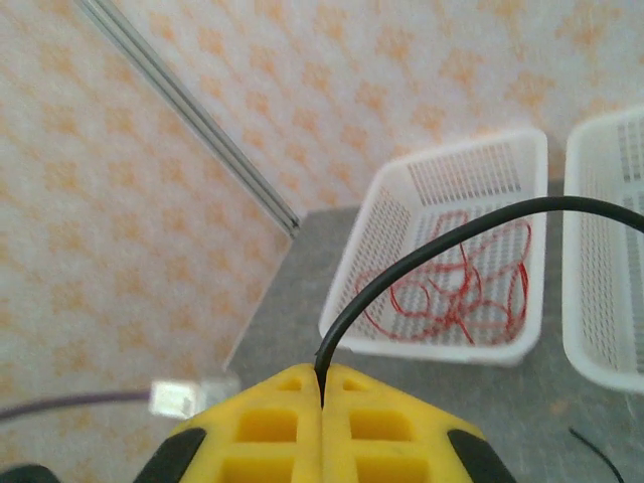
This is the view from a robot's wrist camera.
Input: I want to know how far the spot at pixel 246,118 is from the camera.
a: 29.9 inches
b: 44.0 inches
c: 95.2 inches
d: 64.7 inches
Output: a
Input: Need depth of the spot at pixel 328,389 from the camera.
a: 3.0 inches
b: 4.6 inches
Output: a
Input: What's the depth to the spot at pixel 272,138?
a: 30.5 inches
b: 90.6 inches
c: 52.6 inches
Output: a
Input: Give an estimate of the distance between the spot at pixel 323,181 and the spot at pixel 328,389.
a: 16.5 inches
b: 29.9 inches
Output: b
